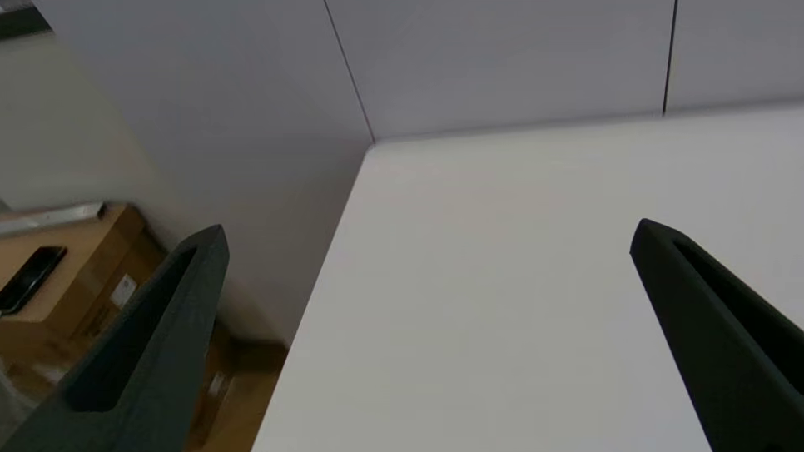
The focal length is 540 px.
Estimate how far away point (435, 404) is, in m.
0.502
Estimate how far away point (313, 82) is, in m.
0.757
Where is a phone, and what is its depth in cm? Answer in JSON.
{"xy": [47, 255], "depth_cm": 108.9}
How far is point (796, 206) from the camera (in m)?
0.541
